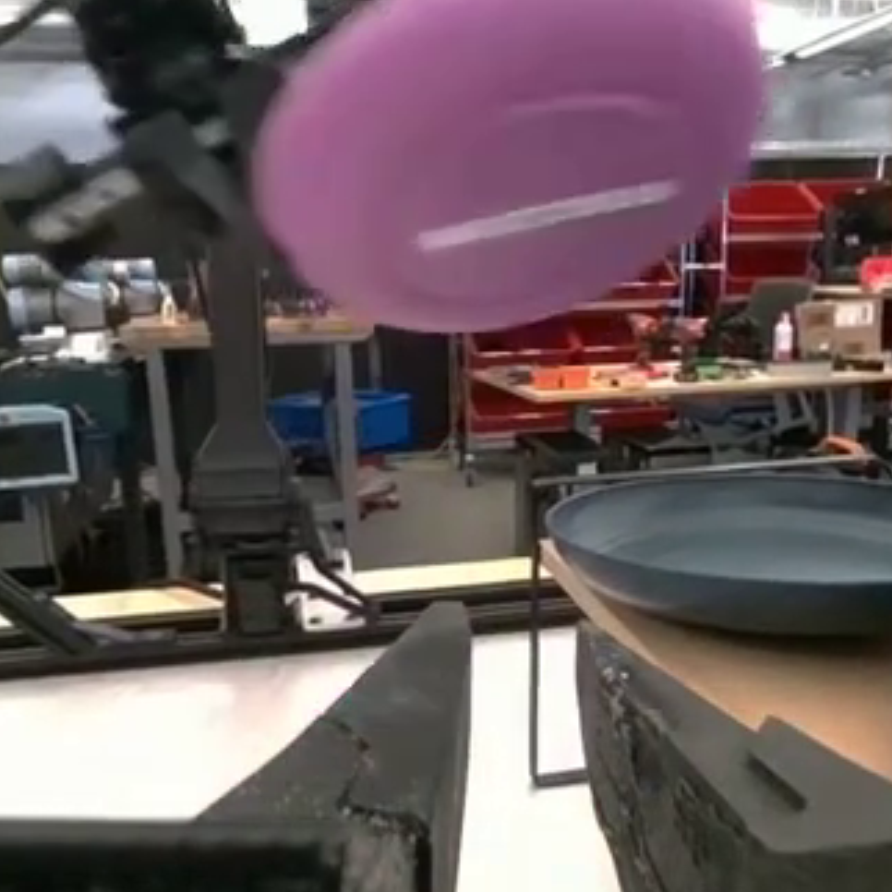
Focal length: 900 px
Please report the distance between the fingertips and the dark teal plate at pixel (793,544).
(A) 0.350 meters
(B) 0.540 meters
(C) 0.835 meters
(D) 0.226 meters
A

